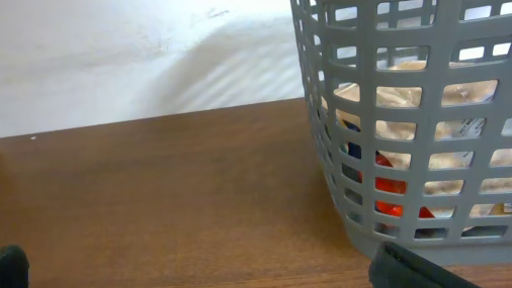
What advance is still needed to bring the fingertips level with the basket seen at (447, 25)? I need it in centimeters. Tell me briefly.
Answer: Roughly 9.1 cm.
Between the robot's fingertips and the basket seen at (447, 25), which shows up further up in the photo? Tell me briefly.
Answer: In the photo, the basket seen at (447, 25) appears further up.
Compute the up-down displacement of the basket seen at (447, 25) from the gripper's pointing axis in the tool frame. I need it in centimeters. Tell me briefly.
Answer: 5.6 cm up.
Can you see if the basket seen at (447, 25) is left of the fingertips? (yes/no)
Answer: no
